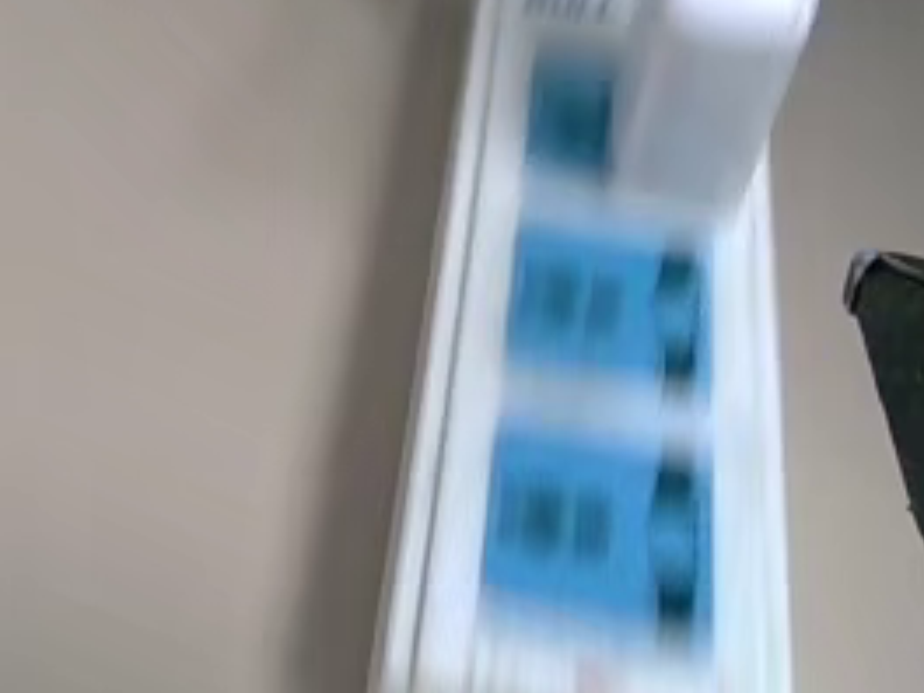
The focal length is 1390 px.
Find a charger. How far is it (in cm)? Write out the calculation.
Position in the image: (726, 15)
Endpoints: (650, 21), (798, 48)
Span in the image = √((798 - 650)² + (48 - 21)²) = 150 px
Actual span ≈ 2.2 cm
Distance from the camera = focal length · actual span / span in the image = 1390 · 2.2 / 150 = 20.4 cm
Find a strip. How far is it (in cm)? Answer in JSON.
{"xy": [607, 512], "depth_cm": 20.4}
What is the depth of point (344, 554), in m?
0.24
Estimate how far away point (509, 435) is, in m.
0.21
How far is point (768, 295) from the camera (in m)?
0.23
